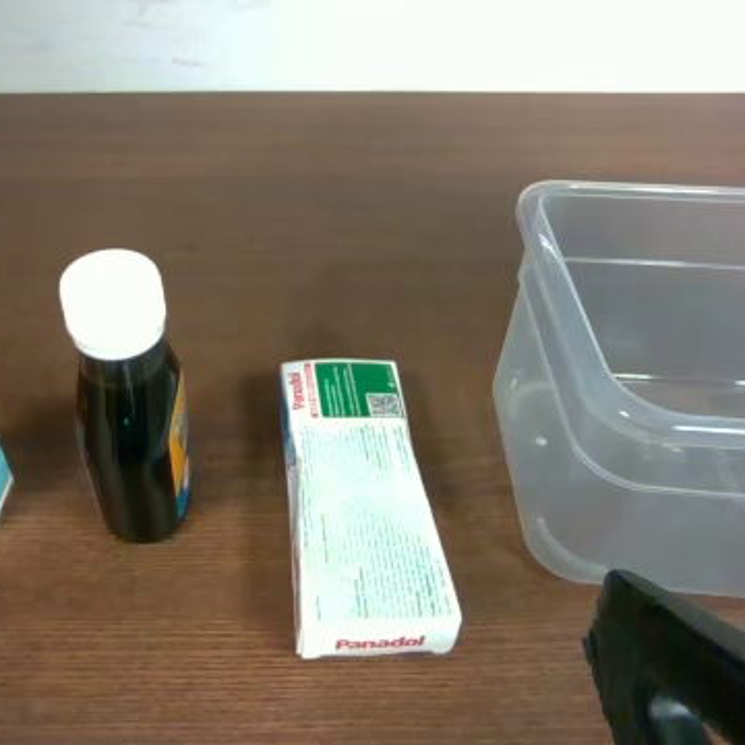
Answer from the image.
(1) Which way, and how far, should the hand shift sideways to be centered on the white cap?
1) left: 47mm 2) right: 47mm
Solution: 1)
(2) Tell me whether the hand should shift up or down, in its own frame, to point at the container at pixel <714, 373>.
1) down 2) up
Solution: 1)
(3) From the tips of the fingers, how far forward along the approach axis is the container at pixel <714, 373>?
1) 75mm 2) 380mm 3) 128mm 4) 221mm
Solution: 4)
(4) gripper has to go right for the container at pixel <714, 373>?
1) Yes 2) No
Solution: 1)
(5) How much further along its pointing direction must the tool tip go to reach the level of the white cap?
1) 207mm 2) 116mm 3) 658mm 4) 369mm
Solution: 2)
